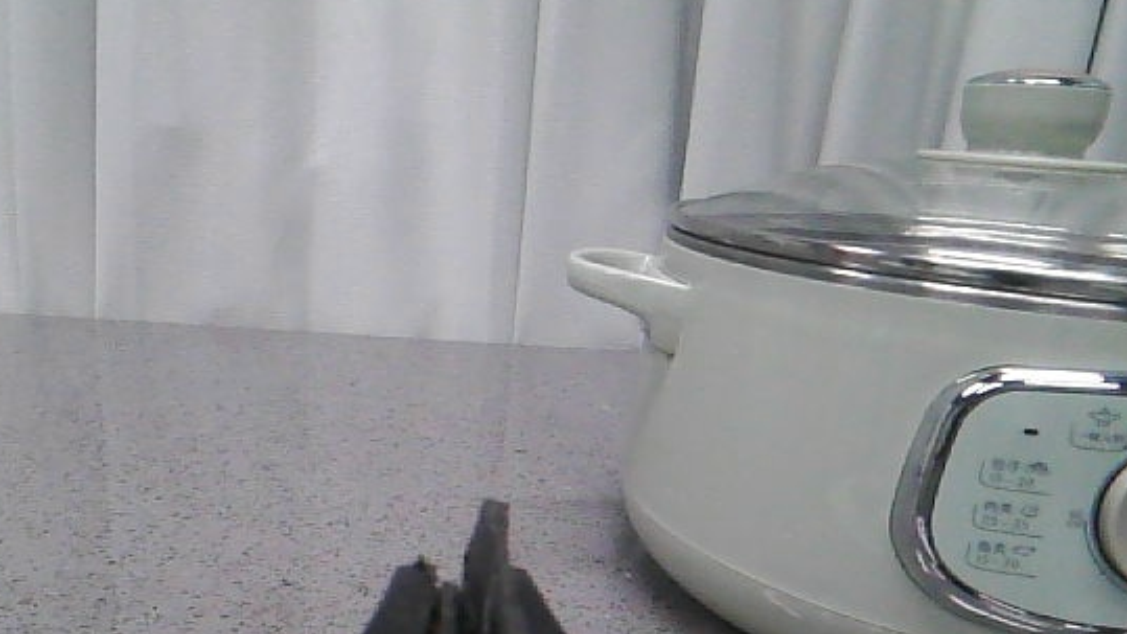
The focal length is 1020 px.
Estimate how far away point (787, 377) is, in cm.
31.1
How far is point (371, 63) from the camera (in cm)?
74.4
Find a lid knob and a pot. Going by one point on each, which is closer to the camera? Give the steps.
Lid knob: pixel (1017, 109), depth: about 34.9 cm
Pot: pixel (881, 465), depth: about 29.3 cm
Compare the depths: 29.3 < 34.9
Closer: pot
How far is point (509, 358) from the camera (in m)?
0.757
